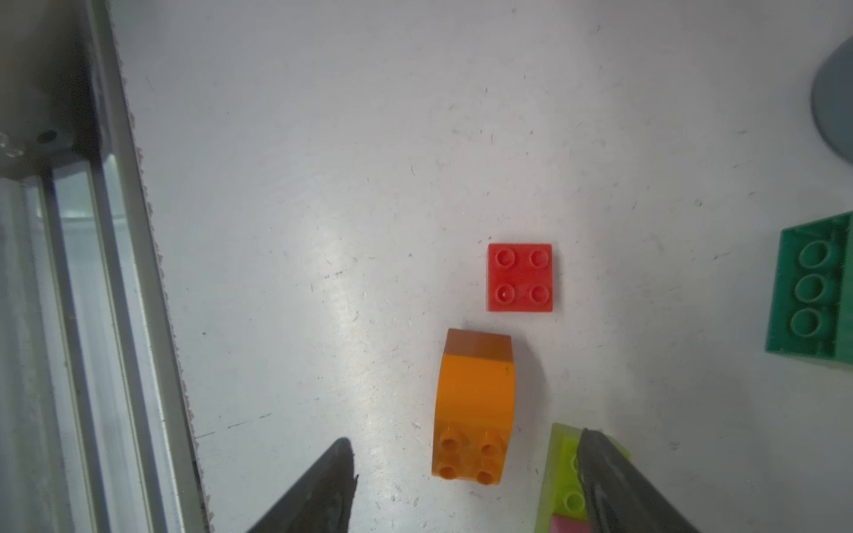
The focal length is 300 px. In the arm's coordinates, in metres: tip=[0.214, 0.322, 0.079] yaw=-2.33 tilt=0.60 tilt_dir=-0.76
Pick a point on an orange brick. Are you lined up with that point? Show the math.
Orange brick: pixel (474, 405)
Going straight down, the gripper lands at: (458, 422)
Offset right in the picture ≈ 0.007 m
Offset up in the picture ≈ 0.006 m
Picture right, in the arm's axes = (cos(yaw), sin(yaw)) = (cos(-2.33), sin(-2.33)) = (-0.688, -0.725)
Picture up, in the arm's axes = (-sin(yaw), cos(yaw)) = (0.725, -0.688)
Move = offset right × picture right + offset up × picture up = 0.007 × (-0.688, -0.725) + 0.006 × (0.725, -0.688) = (0.000, -0.009) m
New position = tip + move = (0.214, 0.322) + (0.000, -0.009) = (0.214, 0.313) m
Distance to move = √(0.000² + (-0.009)²) = 0.009 m
Lined up (within 0.02 m)? 0.009 < 0.02, so yes
